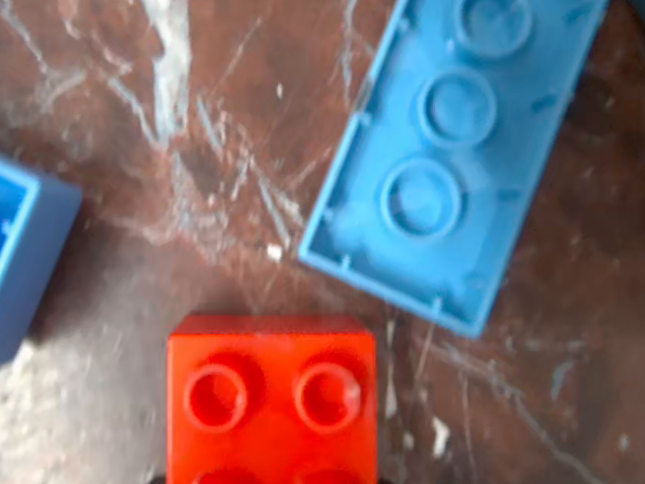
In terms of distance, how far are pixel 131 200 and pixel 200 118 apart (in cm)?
2.0

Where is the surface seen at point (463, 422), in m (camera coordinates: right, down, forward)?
(0.025, 0.031, 0.105)

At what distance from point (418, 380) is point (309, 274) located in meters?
0.027

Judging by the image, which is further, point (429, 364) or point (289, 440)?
point (429, 364)

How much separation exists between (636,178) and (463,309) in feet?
0.145

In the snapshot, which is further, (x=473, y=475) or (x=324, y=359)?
(x=473, y=475)

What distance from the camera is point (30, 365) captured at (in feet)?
0.315

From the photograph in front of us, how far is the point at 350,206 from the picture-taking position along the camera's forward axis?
0.092 meters

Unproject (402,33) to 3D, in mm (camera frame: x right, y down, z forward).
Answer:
(13, -34, 93)

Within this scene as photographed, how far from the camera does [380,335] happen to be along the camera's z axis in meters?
0.103

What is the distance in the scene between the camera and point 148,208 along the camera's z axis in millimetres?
98

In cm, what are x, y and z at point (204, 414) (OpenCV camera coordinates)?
(-1.7, 2.3, 7.7)

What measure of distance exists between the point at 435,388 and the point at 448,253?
26 millimetres

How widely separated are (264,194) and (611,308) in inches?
2.65

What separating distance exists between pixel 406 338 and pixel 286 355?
1.20 inches

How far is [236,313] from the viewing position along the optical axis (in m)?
0.100

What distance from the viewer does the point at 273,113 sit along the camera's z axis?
0.100 metres

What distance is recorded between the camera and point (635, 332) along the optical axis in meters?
0.108

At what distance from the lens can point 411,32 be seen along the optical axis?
0.093 m

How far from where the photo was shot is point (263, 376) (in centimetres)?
8.0
